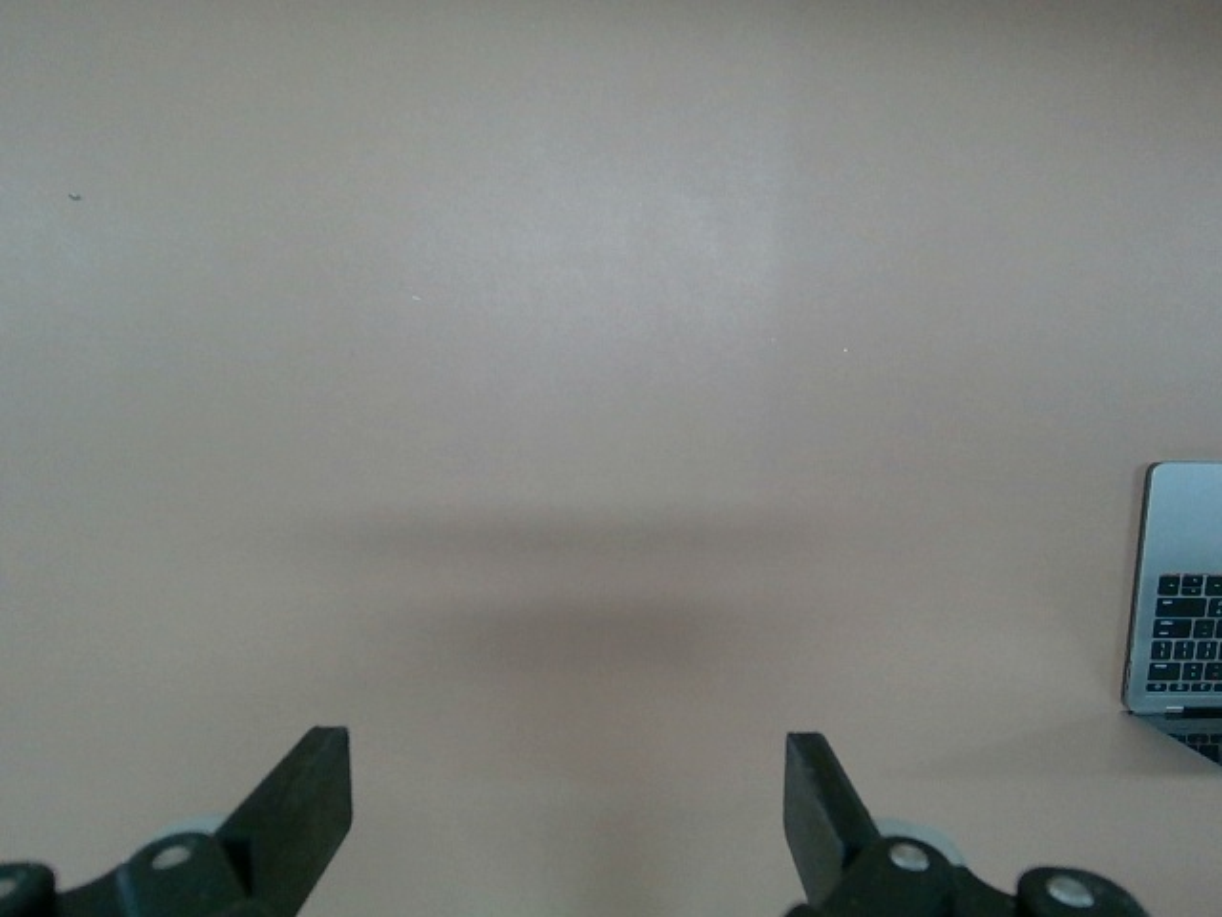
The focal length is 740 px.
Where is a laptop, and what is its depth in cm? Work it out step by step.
Position in the image: (1173, 673)
Endpoints: (1172, 463), (1172, 736)
Span in the image = 736 - 463 = 273 px
Physical span ≈ 23.0 cm
Depth = focal length * physical span / span in the image = 740 * 23.0 / 273 = 62.3 cm
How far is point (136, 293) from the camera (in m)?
0.55
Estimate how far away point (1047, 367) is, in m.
0.57
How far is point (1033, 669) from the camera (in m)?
0.61
